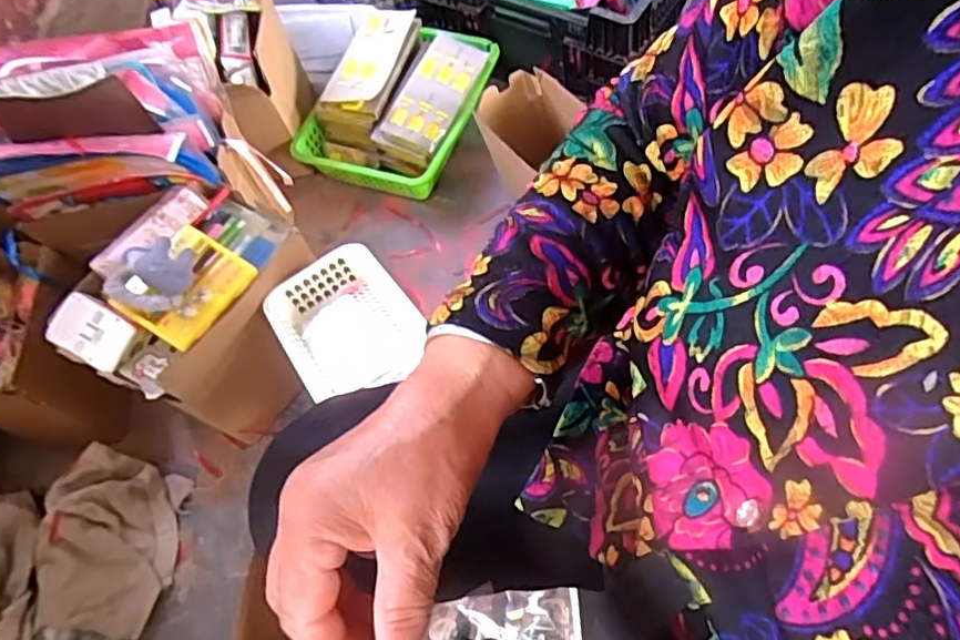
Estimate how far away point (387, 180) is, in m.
1.00
